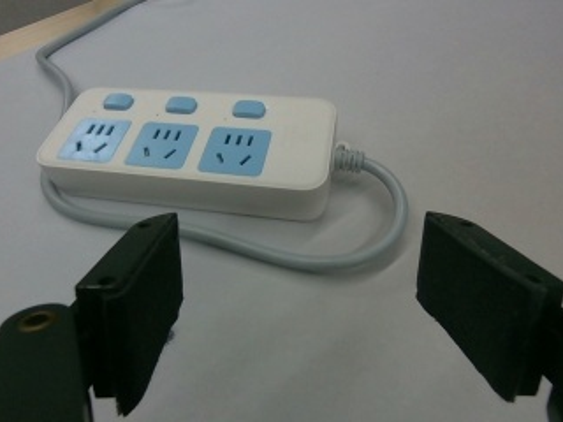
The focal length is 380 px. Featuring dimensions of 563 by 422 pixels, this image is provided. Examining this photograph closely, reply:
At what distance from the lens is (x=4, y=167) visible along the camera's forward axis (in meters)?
0.249

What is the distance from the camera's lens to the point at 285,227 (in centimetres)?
21.1

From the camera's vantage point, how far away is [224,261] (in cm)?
20.0

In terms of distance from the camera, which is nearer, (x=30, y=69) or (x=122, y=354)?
(x=122, y=354)

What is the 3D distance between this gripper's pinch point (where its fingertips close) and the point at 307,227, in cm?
9.7

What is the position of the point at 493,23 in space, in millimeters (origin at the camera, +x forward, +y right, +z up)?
(324, 178, 158)

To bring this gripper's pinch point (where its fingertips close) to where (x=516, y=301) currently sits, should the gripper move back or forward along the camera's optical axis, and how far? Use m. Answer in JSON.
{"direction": "back", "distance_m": 0.043}

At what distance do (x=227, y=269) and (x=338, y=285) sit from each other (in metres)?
0.057

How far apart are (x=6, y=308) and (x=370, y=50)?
302 millimetres

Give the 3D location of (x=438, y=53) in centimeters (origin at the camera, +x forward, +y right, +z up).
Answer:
(30.1, 12.3, 12.3)

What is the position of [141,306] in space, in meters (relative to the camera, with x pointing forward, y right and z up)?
(0.074, -0.027, -0.019)

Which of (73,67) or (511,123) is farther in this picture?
(73,67)

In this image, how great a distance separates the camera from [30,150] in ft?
0.847

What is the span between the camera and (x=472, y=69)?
0.287 m

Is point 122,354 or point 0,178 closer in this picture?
point 122,354

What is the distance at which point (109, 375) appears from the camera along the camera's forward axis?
0.069 m

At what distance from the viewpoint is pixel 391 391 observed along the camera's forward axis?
16.0 cm

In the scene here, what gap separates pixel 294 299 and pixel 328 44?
22.4 cm

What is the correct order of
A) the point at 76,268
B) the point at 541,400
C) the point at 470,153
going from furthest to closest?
1. the point at 470,153
2. the point at 76,268
3. the point at 541,400

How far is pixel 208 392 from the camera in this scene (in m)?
0.162

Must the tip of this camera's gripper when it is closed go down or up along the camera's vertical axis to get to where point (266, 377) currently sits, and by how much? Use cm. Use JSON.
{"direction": "down", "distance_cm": 6.5}

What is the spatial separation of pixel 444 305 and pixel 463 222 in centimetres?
2.0

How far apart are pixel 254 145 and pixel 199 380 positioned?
0.392ft

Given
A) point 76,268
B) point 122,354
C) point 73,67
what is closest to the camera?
point 122,354

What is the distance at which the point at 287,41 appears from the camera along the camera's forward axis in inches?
12.63

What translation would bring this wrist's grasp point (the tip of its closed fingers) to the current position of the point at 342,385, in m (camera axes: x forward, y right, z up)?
(0.048, 0.019, -0.067)

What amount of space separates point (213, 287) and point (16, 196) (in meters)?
0.147
